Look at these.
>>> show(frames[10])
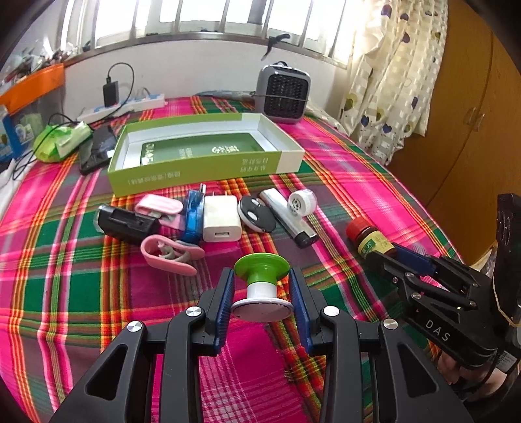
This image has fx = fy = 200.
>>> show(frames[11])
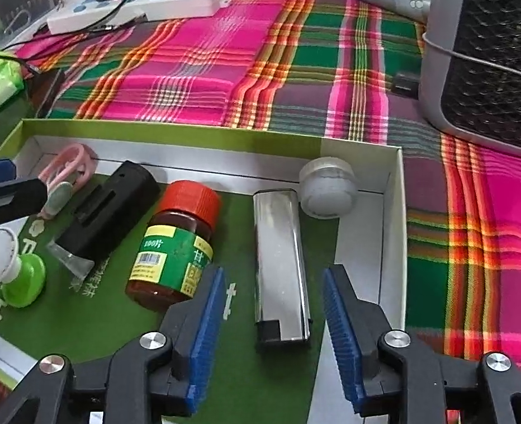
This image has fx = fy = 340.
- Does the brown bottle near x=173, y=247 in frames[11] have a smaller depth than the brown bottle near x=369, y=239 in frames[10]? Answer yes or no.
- yes
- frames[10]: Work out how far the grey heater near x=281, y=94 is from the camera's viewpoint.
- 35.8 centimetres
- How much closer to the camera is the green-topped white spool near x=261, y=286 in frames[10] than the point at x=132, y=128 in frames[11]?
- 7.4 centimetres
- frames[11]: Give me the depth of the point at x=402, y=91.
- 22.5 centimetres
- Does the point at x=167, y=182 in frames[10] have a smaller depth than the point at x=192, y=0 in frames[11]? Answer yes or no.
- yes
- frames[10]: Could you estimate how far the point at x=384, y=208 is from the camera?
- 26.1 centimetres
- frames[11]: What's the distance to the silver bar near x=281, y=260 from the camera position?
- 14.7 centimetres
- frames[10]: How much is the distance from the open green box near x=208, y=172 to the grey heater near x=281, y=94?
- 27.6 centimetres
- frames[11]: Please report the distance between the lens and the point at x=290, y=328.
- 13.1 centimetres
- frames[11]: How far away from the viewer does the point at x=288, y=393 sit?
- 12.6 centimetres
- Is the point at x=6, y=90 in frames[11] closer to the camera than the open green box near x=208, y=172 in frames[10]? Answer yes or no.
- no
